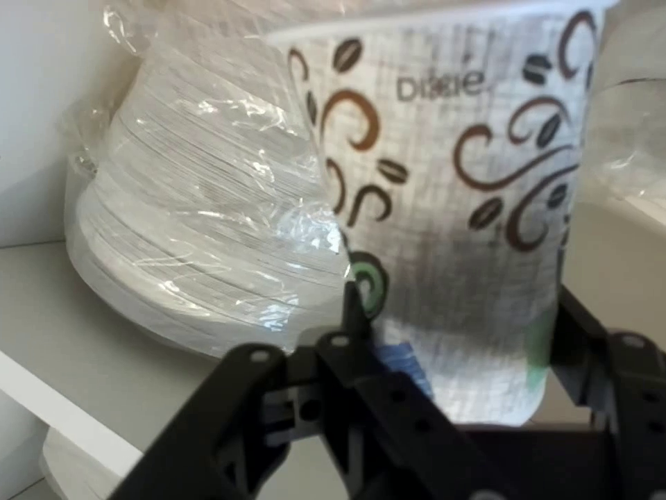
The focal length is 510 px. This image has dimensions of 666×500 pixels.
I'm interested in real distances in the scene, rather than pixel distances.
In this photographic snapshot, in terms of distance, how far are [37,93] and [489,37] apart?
306mm

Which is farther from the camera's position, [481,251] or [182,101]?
[182,101]

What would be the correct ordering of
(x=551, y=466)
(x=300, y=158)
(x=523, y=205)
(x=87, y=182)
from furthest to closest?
(x=87, y=182) → (x=300, y=158) → (x=523, y=205) → (x=551, y=466)

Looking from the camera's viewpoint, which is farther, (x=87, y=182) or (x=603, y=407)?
(x=87, y=182)

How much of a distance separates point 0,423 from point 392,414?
0.45 meters

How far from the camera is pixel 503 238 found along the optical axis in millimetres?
119

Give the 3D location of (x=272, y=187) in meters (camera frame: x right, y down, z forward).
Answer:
(-0.034, -0.035, 0.288)

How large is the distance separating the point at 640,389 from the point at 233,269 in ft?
0.77

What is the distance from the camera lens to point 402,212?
0.386 feet

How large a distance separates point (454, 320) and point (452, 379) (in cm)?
2.0

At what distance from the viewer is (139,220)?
1.001 feet

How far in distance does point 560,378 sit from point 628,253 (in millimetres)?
210

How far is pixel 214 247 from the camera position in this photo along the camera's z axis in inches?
11.66

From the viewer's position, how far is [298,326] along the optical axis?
30.9 centimetres

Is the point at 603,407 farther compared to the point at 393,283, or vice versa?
the point at 393,283

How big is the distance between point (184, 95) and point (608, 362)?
0.27m

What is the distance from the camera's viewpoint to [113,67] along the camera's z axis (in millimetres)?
344

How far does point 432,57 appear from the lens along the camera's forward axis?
9.9 cm

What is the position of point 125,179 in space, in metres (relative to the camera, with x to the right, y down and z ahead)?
(-0.123, -0.042, 0.310)

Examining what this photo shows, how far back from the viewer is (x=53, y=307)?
317mm

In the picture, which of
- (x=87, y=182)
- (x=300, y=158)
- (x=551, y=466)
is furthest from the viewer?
(x=87, y=182)

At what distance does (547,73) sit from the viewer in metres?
0.10

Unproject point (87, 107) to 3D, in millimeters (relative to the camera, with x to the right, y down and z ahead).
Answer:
(-162, -94, 346)
